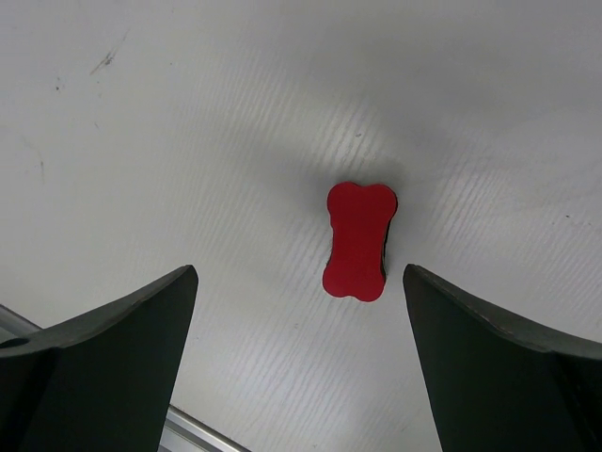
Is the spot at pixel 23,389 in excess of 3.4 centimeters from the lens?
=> yes
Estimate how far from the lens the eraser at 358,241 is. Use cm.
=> It's roughly 21.7 centimeters from the lens.
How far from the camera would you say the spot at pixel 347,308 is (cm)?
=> Maybe 24.7 centimeters.
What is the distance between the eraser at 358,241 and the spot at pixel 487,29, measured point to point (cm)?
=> It's about 13.6 centimeters.
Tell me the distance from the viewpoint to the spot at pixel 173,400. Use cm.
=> Somewhere near 29.8 centimeters.
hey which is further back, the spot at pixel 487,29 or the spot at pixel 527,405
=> The spot at pixel 487,29, I'd say.
